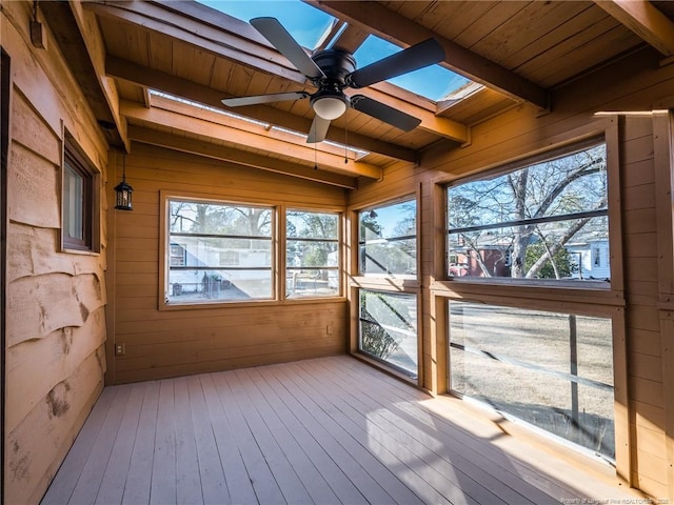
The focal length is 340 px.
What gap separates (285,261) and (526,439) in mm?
3164

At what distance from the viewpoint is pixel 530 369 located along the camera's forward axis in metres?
2.56

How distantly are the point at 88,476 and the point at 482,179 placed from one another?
11.8 feet

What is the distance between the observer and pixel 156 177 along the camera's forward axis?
3.81 m

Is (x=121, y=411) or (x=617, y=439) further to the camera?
(x=121, y=411)

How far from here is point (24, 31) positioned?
1568mm

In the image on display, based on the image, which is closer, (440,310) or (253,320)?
(440,310)

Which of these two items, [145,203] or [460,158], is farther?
[145,203]

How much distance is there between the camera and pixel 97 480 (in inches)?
80.2

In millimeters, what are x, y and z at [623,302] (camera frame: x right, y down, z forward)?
(1684, 294, 1968)

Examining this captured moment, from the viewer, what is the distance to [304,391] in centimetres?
343

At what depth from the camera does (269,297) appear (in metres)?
4.44

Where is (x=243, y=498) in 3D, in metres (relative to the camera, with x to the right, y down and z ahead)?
(-0.52, 1.38, 1.89)

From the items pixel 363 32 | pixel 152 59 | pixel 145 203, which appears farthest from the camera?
pixel 145 203

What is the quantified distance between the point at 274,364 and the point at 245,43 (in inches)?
139

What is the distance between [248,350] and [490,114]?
3655mm

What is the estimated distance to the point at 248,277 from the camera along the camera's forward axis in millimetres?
4324

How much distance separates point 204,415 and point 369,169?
124 inches

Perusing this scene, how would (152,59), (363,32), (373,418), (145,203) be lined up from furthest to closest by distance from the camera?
(145,203) → (373,418) → (152,59) → (363,32)

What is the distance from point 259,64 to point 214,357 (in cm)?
323

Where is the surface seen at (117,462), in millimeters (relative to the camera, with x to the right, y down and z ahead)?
(-1450, 1388, 2215)

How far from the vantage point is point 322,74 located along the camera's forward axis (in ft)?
5.89

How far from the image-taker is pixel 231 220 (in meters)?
4.25
